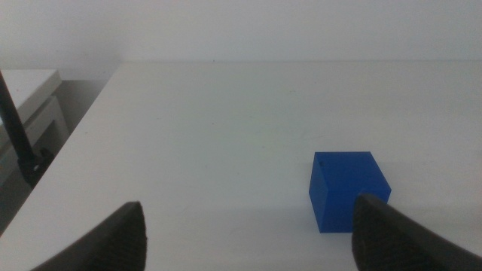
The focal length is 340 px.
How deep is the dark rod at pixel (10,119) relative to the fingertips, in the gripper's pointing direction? 29.7 cm
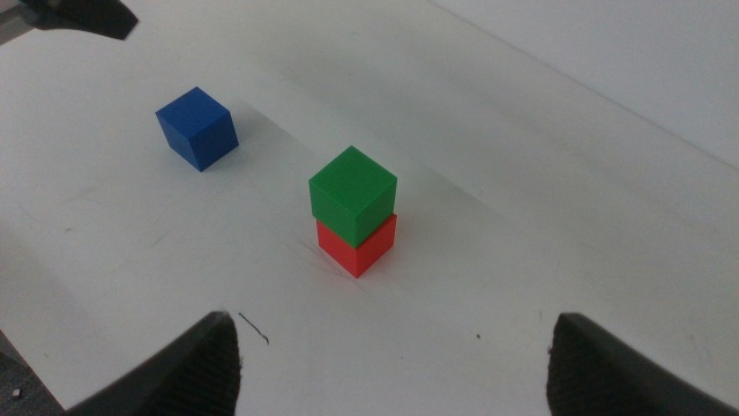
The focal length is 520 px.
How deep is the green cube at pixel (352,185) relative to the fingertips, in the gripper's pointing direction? 28.7 cm
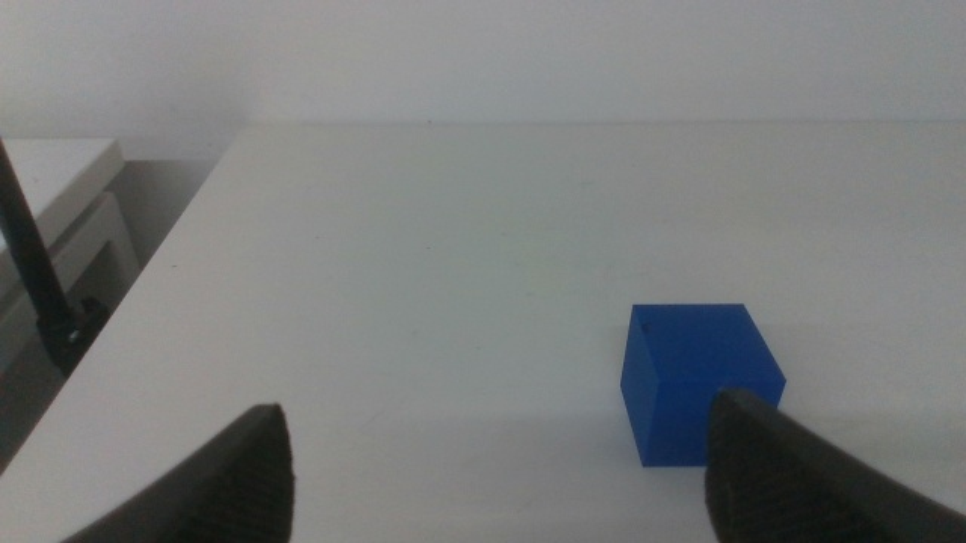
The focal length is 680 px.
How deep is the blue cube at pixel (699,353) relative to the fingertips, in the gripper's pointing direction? 14.8 cm
